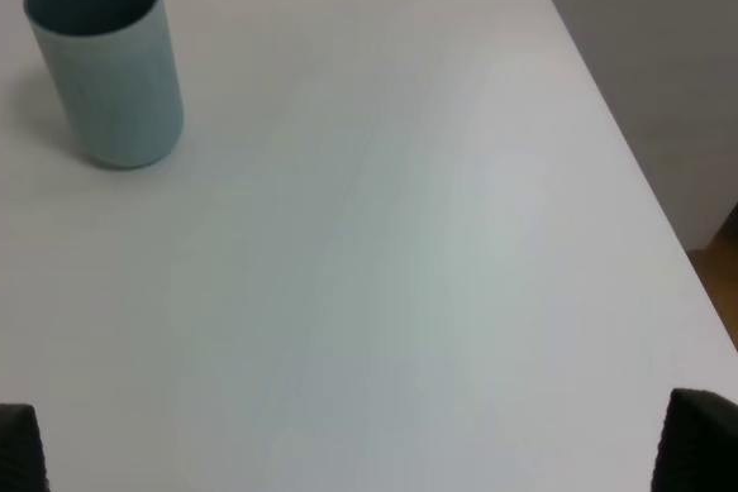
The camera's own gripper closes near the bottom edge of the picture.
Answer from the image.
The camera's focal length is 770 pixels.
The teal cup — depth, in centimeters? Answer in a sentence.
Relative to the camera, the teal cup sits at a depth of 40 centimeters.
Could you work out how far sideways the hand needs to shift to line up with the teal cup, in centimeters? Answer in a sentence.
The lateral shift required before the jaws line up with the teal cup is 12 centimeters left.
